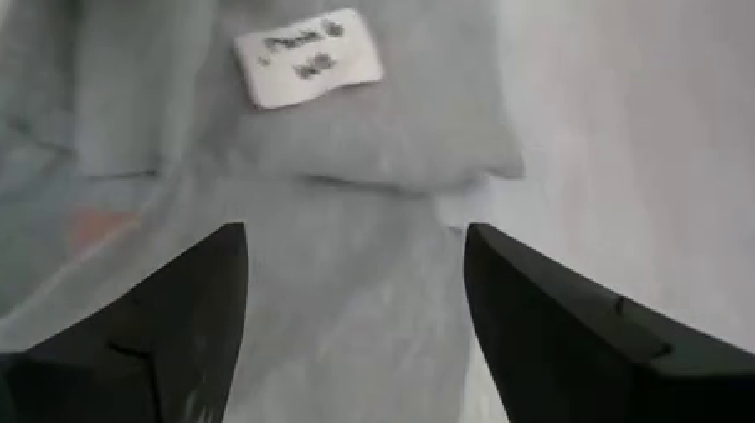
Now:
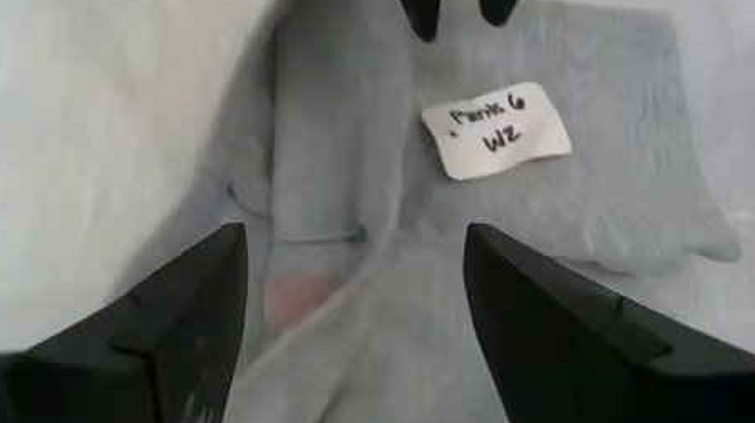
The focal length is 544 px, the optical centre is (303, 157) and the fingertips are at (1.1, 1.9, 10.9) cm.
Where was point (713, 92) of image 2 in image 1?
[522, 19]
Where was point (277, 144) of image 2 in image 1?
[77, 77]
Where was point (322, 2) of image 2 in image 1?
out of view
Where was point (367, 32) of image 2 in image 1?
out of view
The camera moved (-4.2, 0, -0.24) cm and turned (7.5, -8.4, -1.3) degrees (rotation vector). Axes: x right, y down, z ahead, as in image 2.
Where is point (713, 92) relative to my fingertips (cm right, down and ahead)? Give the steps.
Match in image 1: (522, 19)
Lens distortion: small
Without the rotation = (522, 19) rotated by (-7.5, 8.4, 1.3) degrees = (617, 92)
Disparity in x = 617 − 713 = -96 px
Pixels from centre = 617 − 303 = 314 px
Depth = (focal length × move right − pixels from centre × move ahead) / disparity = (544 × (-4.2) − 314 × (-0.24)) / (-96) = (-2284.8 − (-75.36)) / (-96) = -2209.44 / (-96) = 23.0 cm
Right of the camera ≈ 17.6 cm
Down from the camera ≈ -2.8 cm
Offset = (right, down, depth) − fingertips = (17.6, -2.8, 23.0) − (1.1, 1.9, 10.9) = (16.5, -4.7, 12.1) cm
Would closing now pinch that exact spot? no
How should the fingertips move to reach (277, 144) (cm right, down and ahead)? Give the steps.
Match in image 1: (77, 77)
Lens distortion: small
Without the rotation = (77, 77) rotated by (-7.5, 8.4, 1.3) degrees = (169, 147)
Disparity in x = 169 − 277 = -108 px
Pixels from centre = 169 − 303 = -134 px
Depth = (focal length × move right − pixels from centre × move ahead) / disparity = (544 × (-4.2) − (-134) × (-0.24)) / (-108) = (-2284.8 − 32.16) / (-108) = -2316.96 / (-108) = 21.5 cm
Right of the camera = (x − centre x) × depth / focal length = (277 − 303) × 21.5 / 544 = -1.0 cm
Down from the camera = (y − centre y) × depth / focal length = (144 − 157) × 21.5 / 544 = -0.5 cm
Offset = (right, down, depth) − fingertips = (-1.0, -0.5, 21.5) − (1.1, 1.9, 10.9) = (-2.1, -2.4, 10.6) cm
Would closing now pinch that exact spot? no
